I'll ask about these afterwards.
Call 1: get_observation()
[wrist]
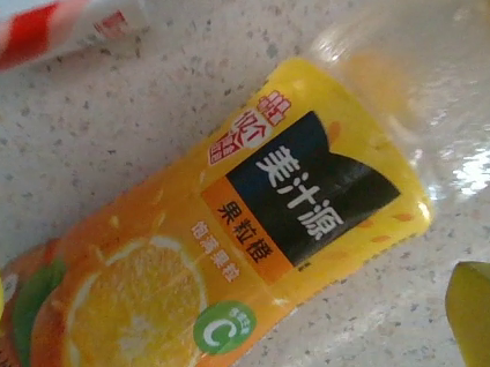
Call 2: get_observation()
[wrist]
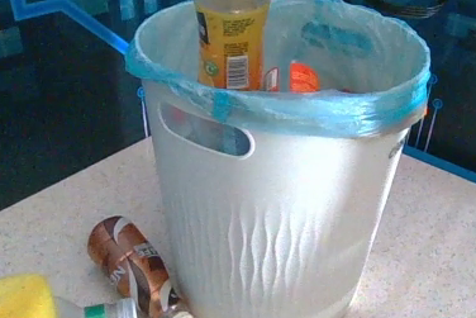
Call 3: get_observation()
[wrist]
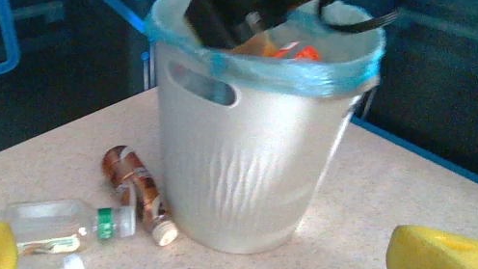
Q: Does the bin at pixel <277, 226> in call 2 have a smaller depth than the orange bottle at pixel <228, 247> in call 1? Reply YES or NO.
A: NO
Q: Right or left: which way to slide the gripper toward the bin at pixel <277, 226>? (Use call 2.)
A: Left
